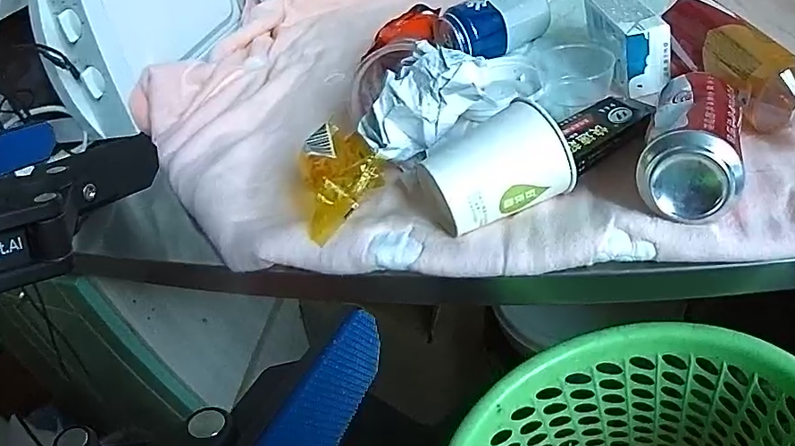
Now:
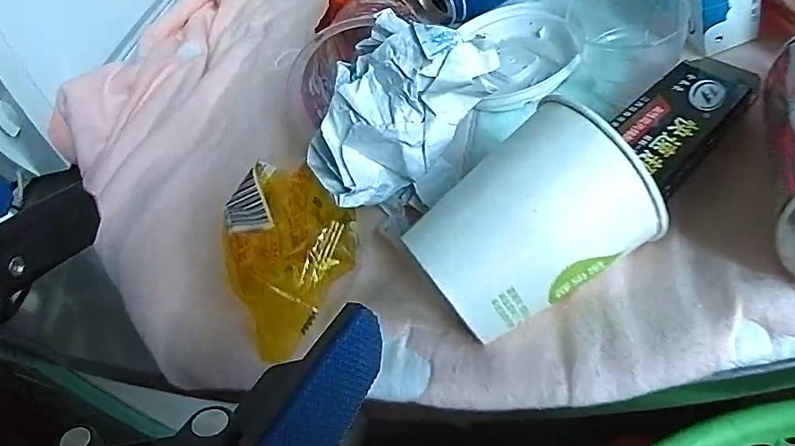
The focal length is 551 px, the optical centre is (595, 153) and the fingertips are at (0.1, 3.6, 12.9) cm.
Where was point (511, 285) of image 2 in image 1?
[478, 191]
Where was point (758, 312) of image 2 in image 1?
[624, 224]
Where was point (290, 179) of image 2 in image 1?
[347, 137]
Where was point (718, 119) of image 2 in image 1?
[623, 128]
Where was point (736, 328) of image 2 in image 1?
[609, 231]
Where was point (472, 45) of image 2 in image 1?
[475, 64]
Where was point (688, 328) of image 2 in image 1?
[579, 229]
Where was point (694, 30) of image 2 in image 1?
[620, 78]
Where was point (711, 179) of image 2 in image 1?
[614, 164]
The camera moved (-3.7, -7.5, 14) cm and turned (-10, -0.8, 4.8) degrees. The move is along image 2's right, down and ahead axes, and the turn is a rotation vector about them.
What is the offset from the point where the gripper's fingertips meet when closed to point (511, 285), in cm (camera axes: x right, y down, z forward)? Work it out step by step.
In image 1: (478, 191)
Lens distortion: small
With the camera's turn undone = (478, 191) rotated by (10, 0.8, -4.8) degrees = (485, 104)
Disparity in y = 104 − 285 = -181 px
Pixels from centre = 104 − 153 = -49 px
Depth = (focal length × move down − pixels from centre × move ahead) / disparity = (551 × (-7.5) − (-49) × 14) / (-181) = (-4132.5 − (-686)) / (-181) = -3446.5 / (-181) = 19.0 cm
Right of the camera ≈ -3.0 cm
Down from the camera ≈ 4.7 cm
Offset = (right, down, depth) − fingertips = (-3.0, 4.7, 19.0) − (0.1, 3.6, 12.9) = (-3.1, 1.1, 6.1) cm
Between the fingers? no
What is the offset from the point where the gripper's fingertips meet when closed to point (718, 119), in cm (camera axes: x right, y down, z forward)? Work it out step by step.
In image 1: (623, 128)
Lens distortion: small
With the camera's turn undone = (623, 128) rotated by (10, 0.8, -4.8) degrees = (625, 27)
Disparity in x = 625 − 718 = -93 px
Pixels from centre = 625 − 595 = 30 px
Depth = (focal length × move right − pixels from centre × move ahead) / disparity = (551 × (-3.7) − 30 × 14) / (-93) = (-2038.7 − 420) / (-93) = -2458.7 / (-93) = 26.4 cm
Right of the camera ≈ 6.1 cm
Down from the camera ≈ -1.6 cm
Offset = (right, down, depth) − fingertips = (6.1, -1.6, 26.4) − (0.1, 3.6, 12.9) = (6.0, -5.2, 13.5) cm
Between the fingers? no
